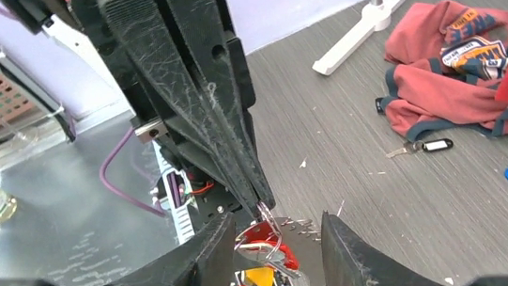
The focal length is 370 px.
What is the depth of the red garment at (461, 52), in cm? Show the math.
True size ≈ 19.1 cm
Edge pixels: (461, 5), (461, 125)
Size in the image = 125 - 5 = 120 px
Depth = focal length × true size / size in the image = 370 × 19.1 / 120 = 58.9 cm
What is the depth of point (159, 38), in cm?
16.5
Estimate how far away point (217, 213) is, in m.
0.598
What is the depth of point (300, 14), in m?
0.840
